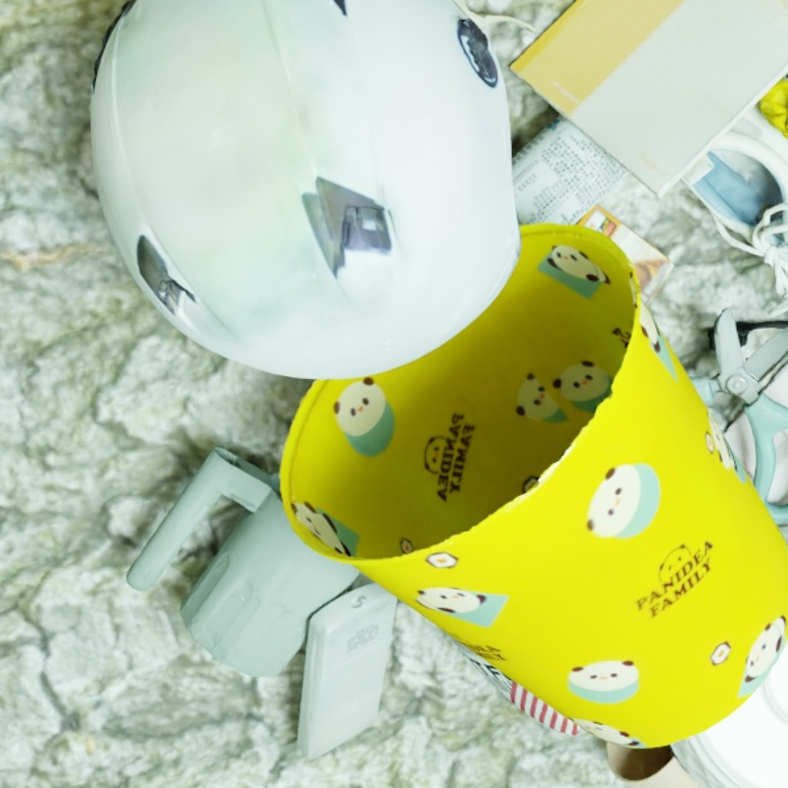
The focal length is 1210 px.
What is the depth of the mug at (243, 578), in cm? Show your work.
Opposite edges: (164, 518), (307, 633)
Real size ≈ 11.6 cm
Apparent size = √((307 - 164)² + (633 - 518)²) = 184 px
Depth = focal length · real size / apparent size = 1210 · 11.6 / 184 = 76.3 cm
